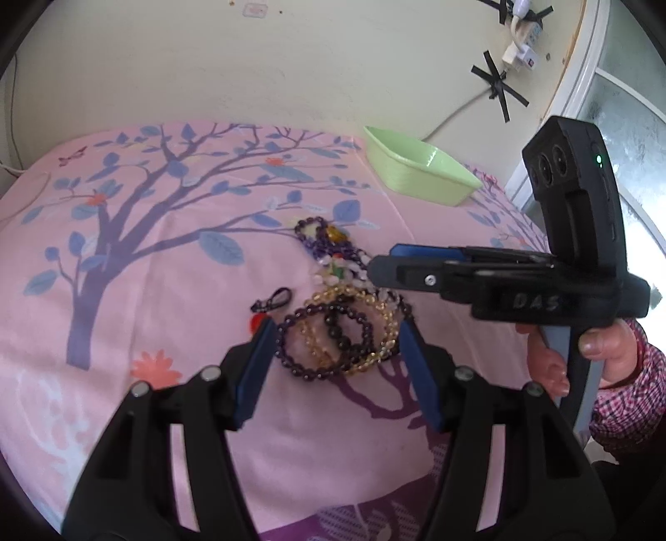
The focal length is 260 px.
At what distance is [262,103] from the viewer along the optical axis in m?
0.353

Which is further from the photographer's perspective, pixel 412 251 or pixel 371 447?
pixel 412 251

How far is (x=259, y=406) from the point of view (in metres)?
0.118

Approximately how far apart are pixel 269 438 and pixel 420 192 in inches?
13.19

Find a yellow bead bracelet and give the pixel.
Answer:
[385, 333]

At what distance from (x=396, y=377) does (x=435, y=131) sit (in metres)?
0.508

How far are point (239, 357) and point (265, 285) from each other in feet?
0.299

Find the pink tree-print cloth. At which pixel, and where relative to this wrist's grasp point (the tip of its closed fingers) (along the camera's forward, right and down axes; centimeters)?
(146,258), offset (2.4, -14.3, -3.9)

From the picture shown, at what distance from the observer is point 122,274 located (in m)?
0.139

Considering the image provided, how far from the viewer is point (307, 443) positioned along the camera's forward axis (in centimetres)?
11.1

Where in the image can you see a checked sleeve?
(622, 412)

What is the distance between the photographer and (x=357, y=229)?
0.249 meters

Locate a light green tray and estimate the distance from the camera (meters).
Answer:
[416, 183], 0.323 meters

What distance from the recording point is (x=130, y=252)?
153 mm

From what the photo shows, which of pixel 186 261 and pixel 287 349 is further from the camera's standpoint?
pixel 186 261

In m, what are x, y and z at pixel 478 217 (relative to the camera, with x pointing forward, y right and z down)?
(0.375, 0.235, -0.077)

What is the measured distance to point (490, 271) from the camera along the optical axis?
9.6 cm

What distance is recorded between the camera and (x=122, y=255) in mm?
148

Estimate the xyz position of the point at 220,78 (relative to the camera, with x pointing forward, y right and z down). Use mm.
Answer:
(295, -181, -290)

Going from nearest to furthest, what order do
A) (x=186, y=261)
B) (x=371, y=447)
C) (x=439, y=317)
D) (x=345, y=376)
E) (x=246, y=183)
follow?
(x=371, y=447) < (x=345, y=376) < (x=186, y=261) < (x=439, y=317) < (x=246, y=183)

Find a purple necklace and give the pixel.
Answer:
[323,244]

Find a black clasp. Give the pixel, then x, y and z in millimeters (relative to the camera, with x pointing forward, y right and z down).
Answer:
(273, 302), at (165, -42, 25)

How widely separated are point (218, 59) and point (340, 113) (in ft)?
0.773
